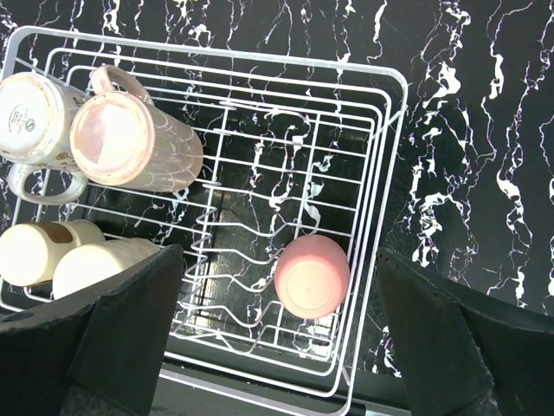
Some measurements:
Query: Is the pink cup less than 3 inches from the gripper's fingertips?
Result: No.
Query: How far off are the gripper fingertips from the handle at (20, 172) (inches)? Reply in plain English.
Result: Straight-line range from the fingertips to the handle at (20, 172): 12.6 inches.
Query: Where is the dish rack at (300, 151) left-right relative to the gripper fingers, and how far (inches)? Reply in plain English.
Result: The lateral move that lines the hand up with the dish rack is 1.1 inches right.
